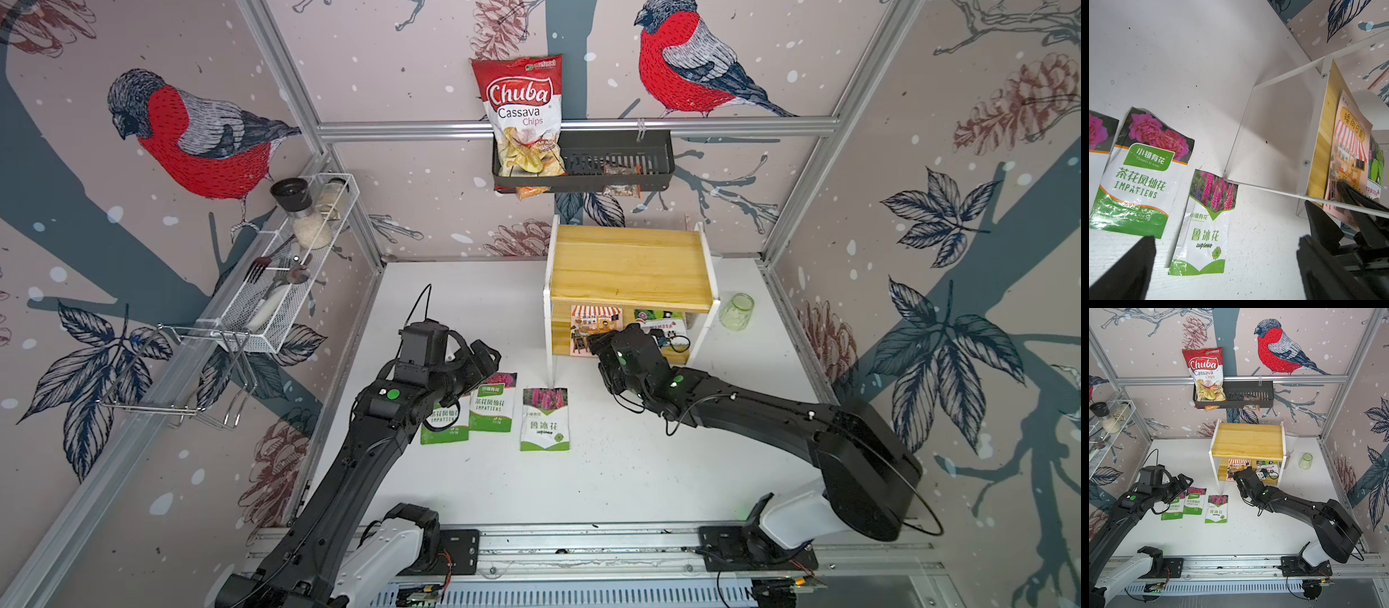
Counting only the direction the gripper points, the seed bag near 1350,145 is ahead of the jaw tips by 18cm.
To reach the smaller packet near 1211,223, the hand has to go left.
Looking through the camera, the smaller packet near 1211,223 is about 29cm away.
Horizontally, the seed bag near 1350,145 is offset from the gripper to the right.
